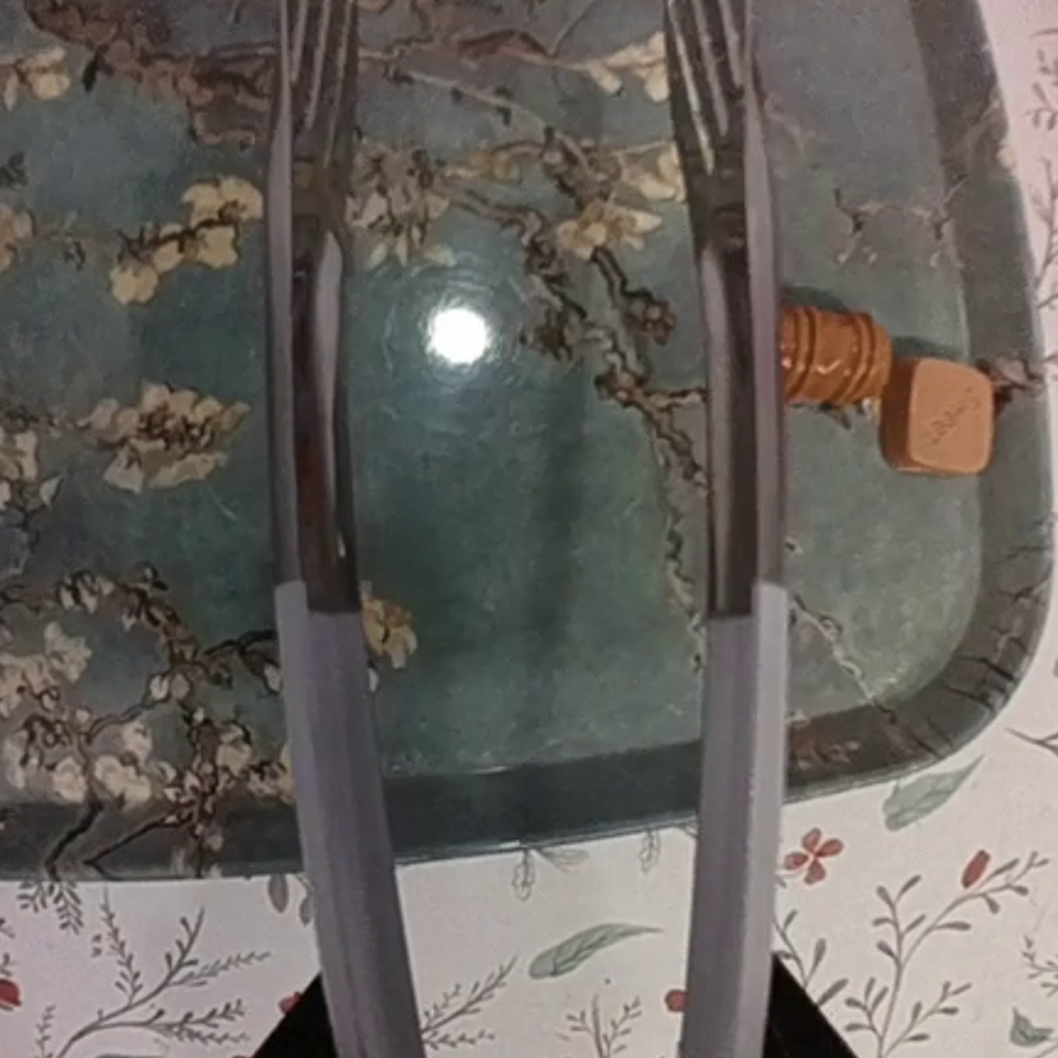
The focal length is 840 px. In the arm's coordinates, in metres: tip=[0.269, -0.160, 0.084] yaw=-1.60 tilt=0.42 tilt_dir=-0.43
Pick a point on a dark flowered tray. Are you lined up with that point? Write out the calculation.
Dark flowered tray: pixel (69, 586)
Going straight down, the gripper lands at: (495, 788)
Gap right in the picture ≈ -0.086 m
Gap up in the picture ≈ 0.041 m
Picture right, in the arm's axes = (cos(yaw), sin(yaw)) = (cos(-1.60), sin(-1.60)) = (-0.029, -1.000)
Picture up, in the arm's axes = (-sin(yaw), cos(yaw)) = (1.000, -0.029)
Move = gap right * picture right + gap up * picture up = -0.086 * (-0.029, -1.000) + 0.041 * (1.000, -0.029) = (0.043, 0.085) m
Goal = tip + move = (0.269, -0.160) + (0.043, 0.085) = (0.312, -0.075) m
Length of the move = sqrt(0.043^2 + 0.085^2) = 0.095 m
Lined up (within 0.02 m)? 0.095 >= 0.02, so no
